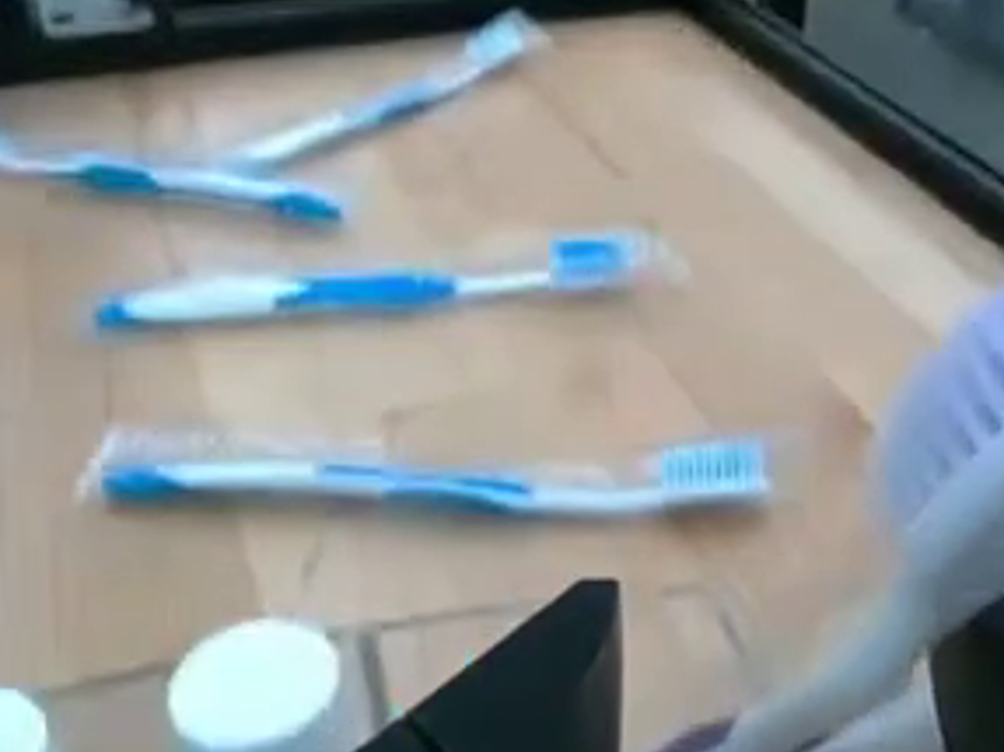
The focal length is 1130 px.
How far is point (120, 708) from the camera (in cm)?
25.8
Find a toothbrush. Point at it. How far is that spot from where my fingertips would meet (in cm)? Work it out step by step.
Where the fingertips would meet: pixel (775, 618), depth ≈ 10.9 cm
Toothbrush: pixel (596, 264), depth ≈ 41.4 cm
Ahead = object depth - fingertip depth = 41.4 - 10.9 = 30.5 cm
Right of the fingertips ≈ -3.6 cm
Down from the fingertips ≈ -7.8 cm
Total distance = sqrt(ahead^2 + right^2 + down^2) = sqrt(30.5^2 + (-3.6)^2 + (-7.8)^2) = 31.7 cm
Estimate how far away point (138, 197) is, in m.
0.443
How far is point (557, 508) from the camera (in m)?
0.317
